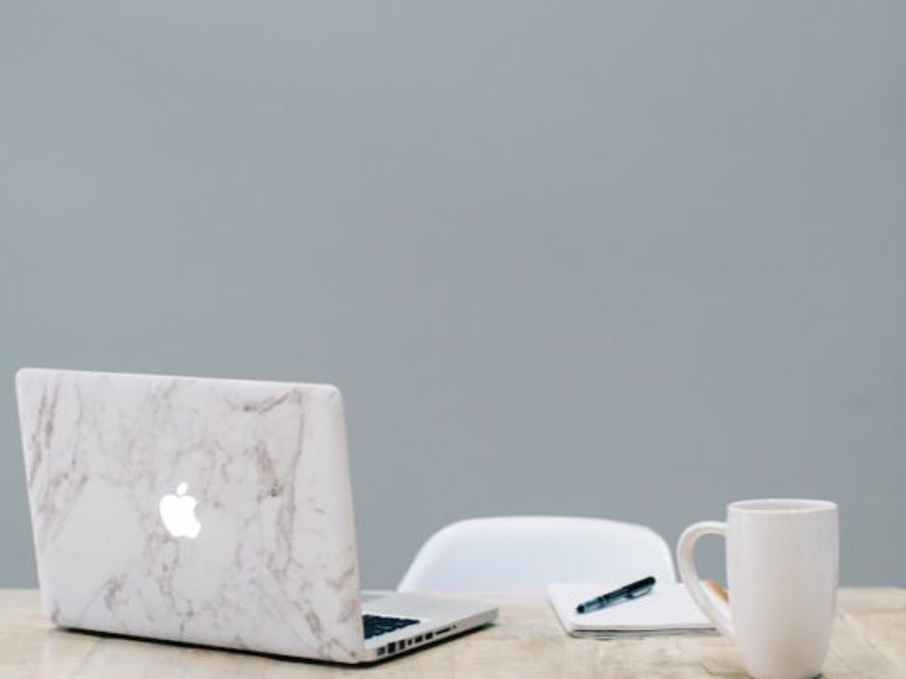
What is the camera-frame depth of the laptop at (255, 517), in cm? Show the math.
Edges: (40, 586), (497, 610)
Real size parallel to the image plane ≈ 36.0 cm
Apparent size = sqrt((497 - 40)^2 + (610 - 586)^2) = 458 px
Focal length ≈ 2550 px
Depth = focal length * real size / apparent size = 2550 * 36.0 / 458 = 200.4 cm
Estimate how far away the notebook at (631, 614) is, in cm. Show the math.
Edges: (553, 610), (698, 607)
Real size parallel to the image plane ≈ 12.0 cm
Apparent size = sqrt((698 - 553)^2 + (610 - 607)^2) = 145 px
Depth = focal length * real size / apparent size = 2550 * 12.0 / 145 = 211.0 cm
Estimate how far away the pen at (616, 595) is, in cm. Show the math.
Edges: (575, 612), (656, 581)
Real size parallel to the image plane ≈ 7.4 cm
Apparent size = sqrt((656 - 575)^2 + (612 - 581)^2) = 87 px
Depth = focal length * real size / apparent size = 2550 * 7.4 / 87 = 216.9 cm
